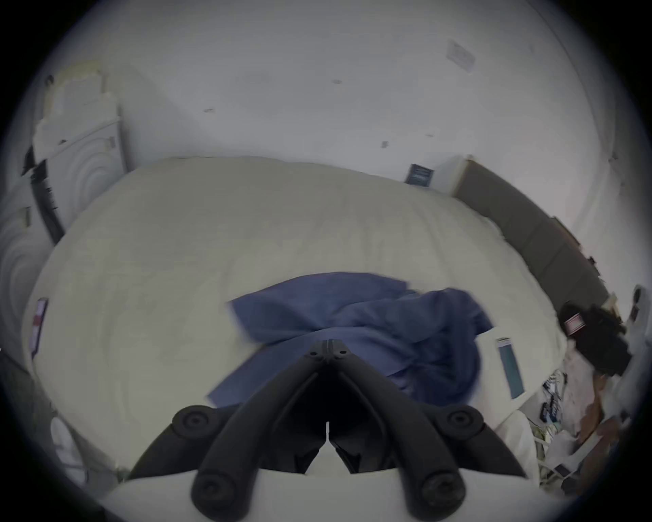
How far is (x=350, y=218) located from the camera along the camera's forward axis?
1.811ft

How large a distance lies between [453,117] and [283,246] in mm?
1288

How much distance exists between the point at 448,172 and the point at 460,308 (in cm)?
125.8

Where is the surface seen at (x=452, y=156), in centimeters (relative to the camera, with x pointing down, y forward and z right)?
(-70.7, 99.0, 84.2)

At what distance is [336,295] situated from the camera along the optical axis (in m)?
0.336

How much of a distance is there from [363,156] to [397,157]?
22.0 cm

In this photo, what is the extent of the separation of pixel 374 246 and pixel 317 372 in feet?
1.403

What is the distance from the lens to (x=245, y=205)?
0.502 metres

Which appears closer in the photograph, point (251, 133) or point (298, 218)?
point (298, 218)

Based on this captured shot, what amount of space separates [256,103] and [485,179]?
1331 millimetres

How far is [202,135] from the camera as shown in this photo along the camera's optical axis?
0.766 m

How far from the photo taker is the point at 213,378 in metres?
0.208

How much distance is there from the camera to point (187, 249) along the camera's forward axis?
1.148ft

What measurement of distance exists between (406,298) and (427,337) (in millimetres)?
75

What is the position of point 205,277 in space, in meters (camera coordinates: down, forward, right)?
(0.029, 0.318, -0.225)

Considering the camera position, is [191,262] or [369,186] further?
[369,186]

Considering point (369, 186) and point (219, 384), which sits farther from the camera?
point (369, 186)

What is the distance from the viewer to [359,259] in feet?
1.421

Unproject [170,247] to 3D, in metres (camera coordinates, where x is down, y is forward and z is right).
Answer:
(-0.033, 0.343, -0.350)

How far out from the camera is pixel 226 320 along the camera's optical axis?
0.273 m

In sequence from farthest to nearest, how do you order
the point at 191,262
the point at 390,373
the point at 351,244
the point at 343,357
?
1. the point at 351,244
2. the point at 191,262
3. the point at 390,373
4. the point at 343,357

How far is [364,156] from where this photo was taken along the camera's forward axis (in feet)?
3.253

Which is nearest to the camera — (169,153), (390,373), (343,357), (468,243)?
(343,357)
